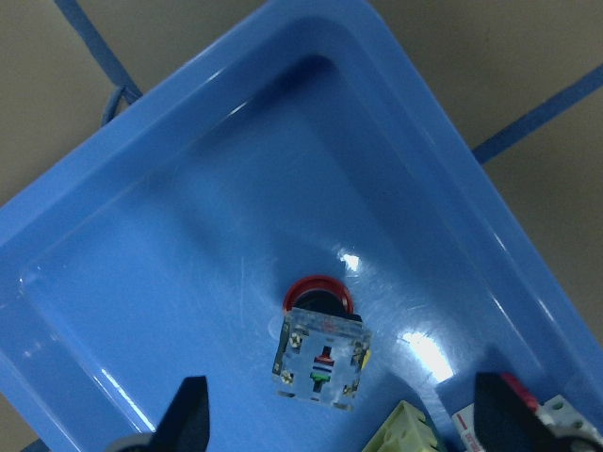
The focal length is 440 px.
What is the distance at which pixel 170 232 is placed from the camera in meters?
0.229

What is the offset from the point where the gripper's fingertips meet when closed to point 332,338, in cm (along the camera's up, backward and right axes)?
(0.3, -5.6, 0.1)

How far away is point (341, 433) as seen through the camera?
9.65 inches

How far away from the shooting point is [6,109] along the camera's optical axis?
223 millimetres

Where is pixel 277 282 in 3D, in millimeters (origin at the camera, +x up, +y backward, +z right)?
(-29, -232, -14)

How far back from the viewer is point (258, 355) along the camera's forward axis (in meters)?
0.240

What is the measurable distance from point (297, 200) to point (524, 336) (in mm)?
139

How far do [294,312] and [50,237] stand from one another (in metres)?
0.130

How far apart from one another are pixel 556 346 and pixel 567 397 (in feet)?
0.106

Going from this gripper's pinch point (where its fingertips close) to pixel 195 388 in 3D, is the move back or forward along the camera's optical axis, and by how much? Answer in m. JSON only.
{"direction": "back", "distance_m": 0.024}

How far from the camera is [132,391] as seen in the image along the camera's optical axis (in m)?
0.244

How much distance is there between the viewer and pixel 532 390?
23.6 centimetres

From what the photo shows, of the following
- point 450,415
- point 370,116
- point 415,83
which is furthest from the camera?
point 450,415

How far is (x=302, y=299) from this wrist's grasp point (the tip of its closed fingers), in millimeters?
74

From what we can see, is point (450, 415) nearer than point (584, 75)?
No

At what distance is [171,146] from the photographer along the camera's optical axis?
218 millimetres

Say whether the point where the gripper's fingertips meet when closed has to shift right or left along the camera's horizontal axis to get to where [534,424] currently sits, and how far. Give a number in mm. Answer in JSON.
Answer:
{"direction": "right", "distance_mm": 47}

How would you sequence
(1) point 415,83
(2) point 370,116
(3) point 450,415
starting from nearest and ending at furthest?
(1) point 415,83 → (2) point 370,116 → (3) point 450,415

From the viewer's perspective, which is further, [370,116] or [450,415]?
[450,415]

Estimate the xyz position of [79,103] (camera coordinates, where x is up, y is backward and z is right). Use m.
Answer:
(0.064, -0.223, -0.114)

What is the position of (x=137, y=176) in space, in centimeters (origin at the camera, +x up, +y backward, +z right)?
(2.6, -22.2, -8.5)

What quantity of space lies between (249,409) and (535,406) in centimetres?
15.1

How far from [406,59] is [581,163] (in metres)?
0.112

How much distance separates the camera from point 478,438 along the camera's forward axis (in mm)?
143

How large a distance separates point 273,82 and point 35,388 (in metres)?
0.199

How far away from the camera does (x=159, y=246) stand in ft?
0.756

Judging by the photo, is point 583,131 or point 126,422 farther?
point 126,422
